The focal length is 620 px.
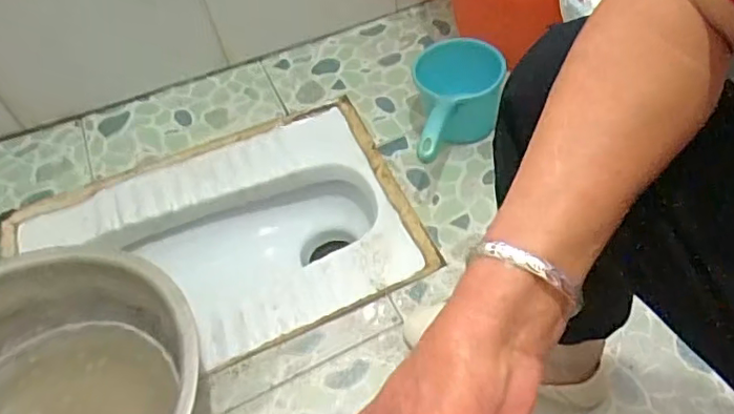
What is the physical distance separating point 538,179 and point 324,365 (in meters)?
0.53

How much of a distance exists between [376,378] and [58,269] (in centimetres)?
39.3

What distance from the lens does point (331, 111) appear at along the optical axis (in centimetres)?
104.1

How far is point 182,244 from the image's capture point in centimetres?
102.4

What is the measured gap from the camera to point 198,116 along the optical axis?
107.3 centimetres

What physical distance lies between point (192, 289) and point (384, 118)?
0.40 m

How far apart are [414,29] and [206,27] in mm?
360

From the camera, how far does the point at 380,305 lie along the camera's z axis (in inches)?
31.71

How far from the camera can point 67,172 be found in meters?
1.04

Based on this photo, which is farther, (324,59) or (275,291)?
(324,59)

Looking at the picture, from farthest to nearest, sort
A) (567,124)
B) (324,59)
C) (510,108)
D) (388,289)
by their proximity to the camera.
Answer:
(324,59) > (388,289) > (510,108) > (567,124)

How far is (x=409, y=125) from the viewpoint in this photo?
3.228 feet

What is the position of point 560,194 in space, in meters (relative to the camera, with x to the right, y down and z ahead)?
(0.090, -0.006, 0.275)

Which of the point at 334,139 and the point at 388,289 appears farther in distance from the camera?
the point at 334,139

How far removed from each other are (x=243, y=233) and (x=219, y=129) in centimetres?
17.5

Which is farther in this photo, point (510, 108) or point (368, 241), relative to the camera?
point (368, 241)

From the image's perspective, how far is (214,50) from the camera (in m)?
1.13

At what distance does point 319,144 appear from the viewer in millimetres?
1012

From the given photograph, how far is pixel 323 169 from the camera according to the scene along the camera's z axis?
1005 millimetres

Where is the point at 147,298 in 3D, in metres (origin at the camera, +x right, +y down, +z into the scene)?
(-0.250, 0.105, 0.790)

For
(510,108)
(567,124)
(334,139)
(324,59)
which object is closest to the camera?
(567,124)

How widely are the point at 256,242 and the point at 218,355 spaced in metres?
0.26

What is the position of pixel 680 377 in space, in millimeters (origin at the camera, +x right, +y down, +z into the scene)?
(362, 198, 677)
